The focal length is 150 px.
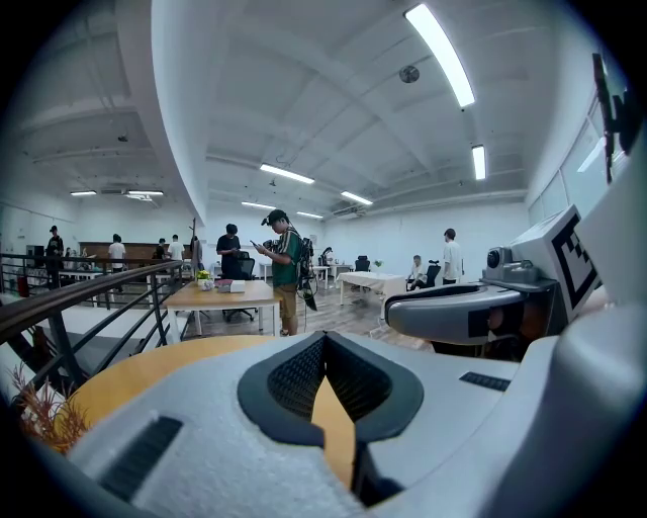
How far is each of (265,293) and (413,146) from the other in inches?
168.85

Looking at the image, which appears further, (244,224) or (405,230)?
(244,224)

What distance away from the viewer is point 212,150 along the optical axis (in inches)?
108.28

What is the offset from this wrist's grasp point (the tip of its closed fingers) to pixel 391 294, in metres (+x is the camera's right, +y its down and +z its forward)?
(1.254, 0.647, 2.545)

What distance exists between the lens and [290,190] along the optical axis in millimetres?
5327

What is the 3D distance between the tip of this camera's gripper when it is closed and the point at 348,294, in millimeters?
4542

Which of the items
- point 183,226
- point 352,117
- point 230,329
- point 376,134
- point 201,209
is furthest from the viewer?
point 183,226

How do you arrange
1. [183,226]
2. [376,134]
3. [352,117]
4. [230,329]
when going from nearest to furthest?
1. [230,329]
2. [352,117]
3. [376,134]
4. [183,226]

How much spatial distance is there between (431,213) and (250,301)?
210.20 inches

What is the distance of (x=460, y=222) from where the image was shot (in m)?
3.488

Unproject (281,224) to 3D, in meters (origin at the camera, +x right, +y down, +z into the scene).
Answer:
(-0.470, -0.371, 1.651)

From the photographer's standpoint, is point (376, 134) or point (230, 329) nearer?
point (230, 329)

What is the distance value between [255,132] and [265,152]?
0.686 m

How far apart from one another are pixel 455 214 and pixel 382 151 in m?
2.816

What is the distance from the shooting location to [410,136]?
2.562 meters

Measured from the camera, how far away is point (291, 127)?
2.480 m

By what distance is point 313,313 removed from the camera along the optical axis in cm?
295.2

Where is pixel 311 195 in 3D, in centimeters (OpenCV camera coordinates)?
(-46.7, -243.9, 579.3)

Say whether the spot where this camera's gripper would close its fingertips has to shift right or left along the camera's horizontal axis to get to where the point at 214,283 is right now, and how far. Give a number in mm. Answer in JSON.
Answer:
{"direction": "left", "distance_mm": 1197}

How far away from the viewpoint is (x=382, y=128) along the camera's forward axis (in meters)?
2.541

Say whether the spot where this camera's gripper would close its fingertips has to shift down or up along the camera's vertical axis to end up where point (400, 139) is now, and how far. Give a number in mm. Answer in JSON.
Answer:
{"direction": "up", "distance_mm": 2698}

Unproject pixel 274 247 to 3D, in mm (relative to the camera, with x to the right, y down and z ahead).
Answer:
(-568, -114, 1714)

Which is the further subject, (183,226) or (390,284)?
(183,226)

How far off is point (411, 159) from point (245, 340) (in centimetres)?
497.7

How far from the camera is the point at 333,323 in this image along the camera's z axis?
2.498 metres

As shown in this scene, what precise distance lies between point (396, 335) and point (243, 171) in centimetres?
537.5

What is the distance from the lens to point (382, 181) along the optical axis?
452.0cm
